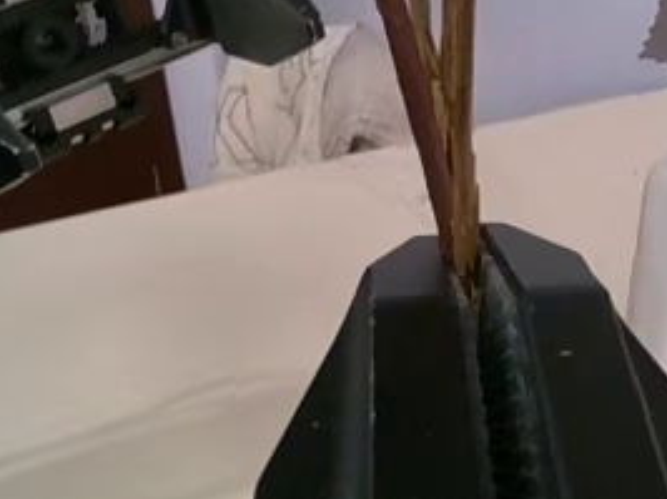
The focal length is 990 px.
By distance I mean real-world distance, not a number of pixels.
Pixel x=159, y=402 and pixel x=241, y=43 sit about 236 mm from each other.
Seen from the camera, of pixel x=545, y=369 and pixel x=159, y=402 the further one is pixel x=159, y=402.
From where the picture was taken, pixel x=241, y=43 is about 258 mm away.
